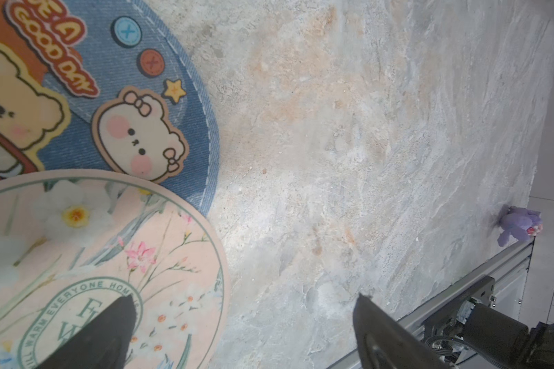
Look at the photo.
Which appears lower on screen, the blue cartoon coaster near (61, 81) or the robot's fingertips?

The robot's fingertips.

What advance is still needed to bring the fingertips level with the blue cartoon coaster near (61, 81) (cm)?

5.6 cm.

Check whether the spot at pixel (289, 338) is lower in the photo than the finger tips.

Yes.

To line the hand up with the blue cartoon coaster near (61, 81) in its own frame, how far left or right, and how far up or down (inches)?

3.6 in left and 2.9 in up.

